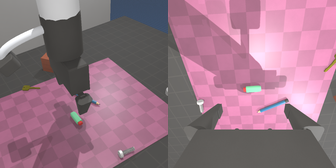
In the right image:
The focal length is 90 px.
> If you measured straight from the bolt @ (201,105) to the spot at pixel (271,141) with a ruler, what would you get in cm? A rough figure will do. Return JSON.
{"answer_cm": 21}
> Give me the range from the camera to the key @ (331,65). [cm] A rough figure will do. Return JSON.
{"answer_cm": 19}
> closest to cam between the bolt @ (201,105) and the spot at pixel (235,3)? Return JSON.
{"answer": "spot at pixel (235,3)"}
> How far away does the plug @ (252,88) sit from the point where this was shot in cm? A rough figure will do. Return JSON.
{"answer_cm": 21}
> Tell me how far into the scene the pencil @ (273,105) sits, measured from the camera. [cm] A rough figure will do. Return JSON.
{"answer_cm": 23}
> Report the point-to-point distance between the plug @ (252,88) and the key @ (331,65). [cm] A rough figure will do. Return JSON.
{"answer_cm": 18}
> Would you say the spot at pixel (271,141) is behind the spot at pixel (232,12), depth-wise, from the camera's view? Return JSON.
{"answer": false}
